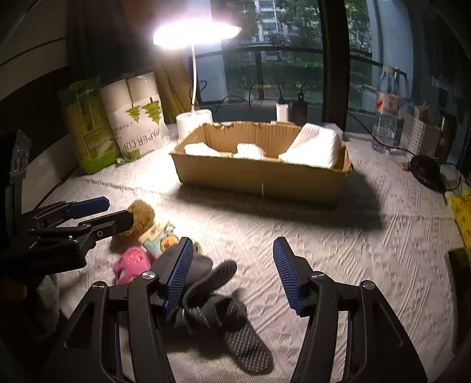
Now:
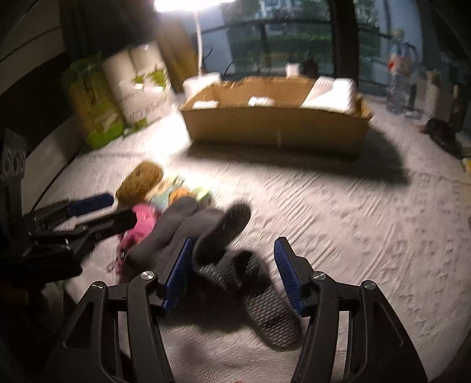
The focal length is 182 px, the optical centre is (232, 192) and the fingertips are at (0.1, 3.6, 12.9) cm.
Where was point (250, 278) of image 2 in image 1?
[229, 319]
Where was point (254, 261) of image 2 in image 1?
[233, 305]
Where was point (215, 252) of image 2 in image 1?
[201, 297]
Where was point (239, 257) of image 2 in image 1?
[220, 304]
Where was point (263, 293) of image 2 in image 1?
[240, 329]
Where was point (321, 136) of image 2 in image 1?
[303, 188]
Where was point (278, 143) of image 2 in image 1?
[262, 192]
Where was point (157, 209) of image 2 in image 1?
[150, 252]
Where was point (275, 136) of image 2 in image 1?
[260, 186]
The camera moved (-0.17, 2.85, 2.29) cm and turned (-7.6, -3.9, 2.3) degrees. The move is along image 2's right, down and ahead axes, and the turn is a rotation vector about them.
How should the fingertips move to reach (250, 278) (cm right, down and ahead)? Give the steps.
Match in image 1: (229, 319)
Lens distortion: too large to triangulate
Estimated depth ≈ 11.0 cm
Right of the camera ≈ 1.1 cm
Down from the camera ≈ 5.7 cm
Offset = (right, down, depth) − fingertips = (1.1, 5.7, 11.0) − (0.1, 3.6, 12.9) = (1.0, 2.1, -1.9) cm
Between the fingers? maybe
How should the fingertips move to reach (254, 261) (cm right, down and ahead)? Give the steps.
Match in image 1: (233, 305)
Lens distortion: too large to triangulate
Estimated depth ≈ 11.6 cm
Right of the camera ≈ 1.4 cm
Down from the camera ≈ 4.6 cm
Offset = (right, down, depth) − fingertips = (1.4, 4.6, 11.6) − (0.1, 3.6, 12.9) = (1.3, 1.0, -1.3) cm
Between the fingers? yes
